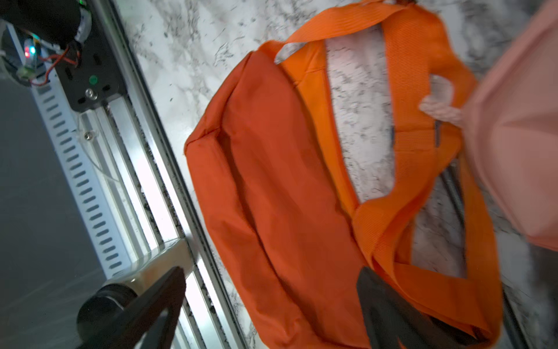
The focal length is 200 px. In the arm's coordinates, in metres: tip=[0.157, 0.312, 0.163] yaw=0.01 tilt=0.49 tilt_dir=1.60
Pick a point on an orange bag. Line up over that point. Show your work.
Orange bag: pixel (280, 206)
Going straight down, the gripper lands at: (274, 222)
Error right in the image ≈ 0.005 m
Error up in the image ≈ 0.016 m
Image right, in the arm's axes = (cos(yaw), sin(yaw)) = (cos(0.01), sin(0.01)) = (1.000, 0.010)
Image up, in the arm's axes = (-sin(yaw), cos(yaw)) = (-0.010, 1.000)
Move = error right * image right + error up * image up = 0.005 * (1.000, 0.010) + 0.016 * (-0.010, 1.000) = (0.005, 0.016) m
New position = tip + move = (0.157, 0.312) + (0.005, 0.016) = (0.162, 0.328) m
Length of the move = sqrt(0.005^2 + 0.016^2) = 0.017 m
Lined up before the move (within 0.02 m)? 0.017 < 0.02, so yes
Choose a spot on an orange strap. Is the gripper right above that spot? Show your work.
Orange strap: pixel (463, 302)
Going straight down, the gripper lands at: (274, 222)
Error right in the image ≈ 0.199 m
Error up in the image ≈ -0.073 m
Image right, in the arm's axes = (cos(yaw), sin(yaw)) = (cos(0.01), sin(0.01)) = (1.000, 0.010)
Image up, in the arm's axes = (-sin(yaw), cos(yaw)) = (-0.010, 1.000)
Move = error right * image right + error up * image up = 0.199 * (1.000, 0.010) + (-0.073) * (-0.010, 1.000) = (0.200, -0.071) m
New position = tip + move = (0.157, 0.312) + (0.200, -0.071) = (0.357, 0.241) m
Length of the move = sqrt(0.200^2 + (-0.071)^2) = 0.212 m
Lined up (within 0.02 m)? 0.212 >= 0.02, so no
